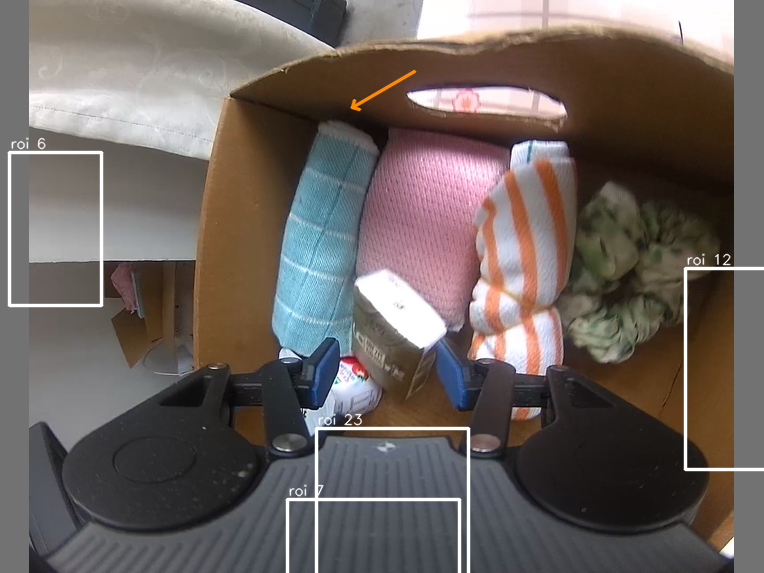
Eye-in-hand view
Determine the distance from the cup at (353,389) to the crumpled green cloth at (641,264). Looks like 0.174 meters.
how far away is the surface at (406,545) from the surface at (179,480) It's about 0.038 meters.
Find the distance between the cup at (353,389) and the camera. About 0.192 meters.
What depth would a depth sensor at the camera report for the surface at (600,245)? Close to 0.123 meters.
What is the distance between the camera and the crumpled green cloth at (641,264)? 0.117 meters.
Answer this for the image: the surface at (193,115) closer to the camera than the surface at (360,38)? Yes
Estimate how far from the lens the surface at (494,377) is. 0.088 meters.
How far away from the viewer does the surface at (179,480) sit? Somewhere near 0.038 meters.
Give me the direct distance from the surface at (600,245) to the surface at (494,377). 0.083 meters or so.
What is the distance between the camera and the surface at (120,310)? About 0.858 meters.
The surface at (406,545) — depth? I'd estimate 0.033 meters.
